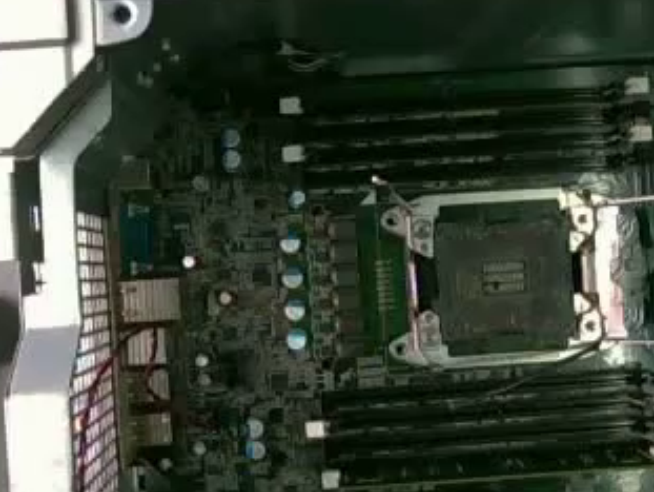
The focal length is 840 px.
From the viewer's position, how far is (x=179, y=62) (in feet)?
1.013

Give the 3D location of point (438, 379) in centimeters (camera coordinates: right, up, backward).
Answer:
(4.8, -5.8, -36.2)

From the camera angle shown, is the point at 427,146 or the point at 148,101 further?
the point at 427,146

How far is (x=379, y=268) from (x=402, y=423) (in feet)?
0.222

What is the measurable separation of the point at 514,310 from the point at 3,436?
0.766ft

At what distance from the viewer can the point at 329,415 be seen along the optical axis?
354mm

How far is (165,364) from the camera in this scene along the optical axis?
336 mm

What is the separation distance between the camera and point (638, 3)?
0.875 feet

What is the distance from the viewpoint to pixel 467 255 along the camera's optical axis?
0.362 m

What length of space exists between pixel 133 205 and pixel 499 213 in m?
0.157

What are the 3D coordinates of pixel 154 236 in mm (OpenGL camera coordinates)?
(-74, 4, -359)

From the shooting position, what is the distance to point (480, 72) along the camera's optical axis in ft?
1.203

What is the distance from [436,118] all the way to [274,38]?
86mm

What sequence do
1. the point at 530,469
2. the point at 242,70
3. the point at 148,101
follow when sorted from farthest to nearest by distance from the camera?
the point at 530,469, the point at 242,70, the point at 148,101

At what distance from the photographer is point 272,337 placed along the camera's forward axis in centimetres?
36.0

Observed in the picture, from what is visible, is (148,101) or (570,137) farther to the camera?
(570,137)

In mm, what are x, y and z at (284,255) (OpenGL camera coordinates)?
(-18, -4, -361)

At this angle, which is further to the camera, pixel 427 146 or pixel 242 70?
pixel 427 146

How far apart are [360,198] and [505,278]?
72mm

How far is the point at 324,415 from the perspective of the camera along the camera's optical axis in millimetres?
351

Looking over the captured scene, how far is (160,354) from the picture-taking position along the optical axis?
33.2 centimetres

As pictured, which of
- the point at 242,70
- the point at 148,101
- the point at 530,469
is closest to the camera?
the point at 148,101

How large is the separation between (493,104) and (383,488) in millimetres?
173
